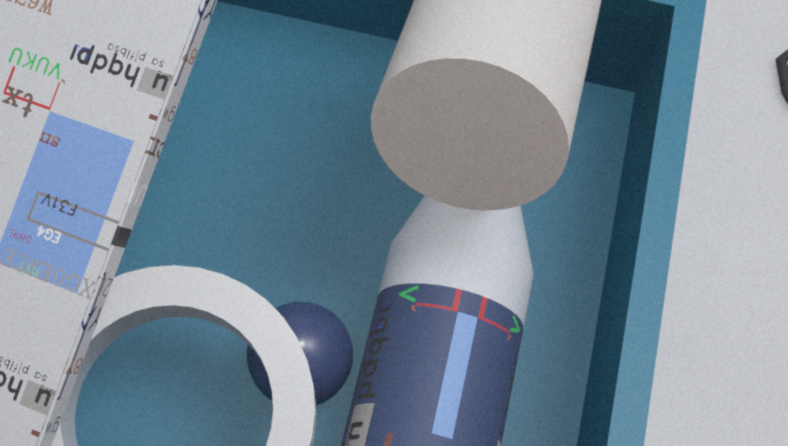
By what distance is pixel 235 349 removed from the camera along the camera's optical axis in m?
0.499

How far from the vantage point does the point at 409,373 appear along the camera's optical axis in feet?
1.437

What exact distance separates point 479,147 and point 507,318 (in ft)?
0.284

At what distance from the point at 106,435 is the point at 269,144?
147 millimetres

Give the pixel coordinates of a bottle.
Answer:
(444,331)

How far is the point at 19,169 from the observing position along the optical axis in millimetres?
420

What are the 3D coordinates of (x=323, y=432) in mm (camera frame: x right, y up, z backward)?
(-29, -86, -487)

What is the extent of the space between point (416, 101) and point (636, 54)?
17.6 centimetres

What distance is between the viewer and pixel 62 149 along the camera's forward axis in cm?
41.8

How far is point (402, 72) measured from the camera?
383mm

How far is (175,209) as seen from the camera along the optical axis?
523 millimetres

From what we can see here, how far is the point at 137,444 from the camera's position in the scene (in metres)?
0.481

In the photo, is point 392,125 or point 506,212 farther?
point 506,212

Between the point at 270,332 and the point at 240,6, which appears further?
the point at 240,6

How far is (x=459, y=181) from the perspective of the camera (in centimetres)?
41.2

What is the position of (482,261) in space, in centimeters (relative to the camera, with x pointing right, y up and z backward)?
(3.4, -1.5, -45.6)

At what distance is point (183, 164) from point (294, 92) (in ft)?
0.203
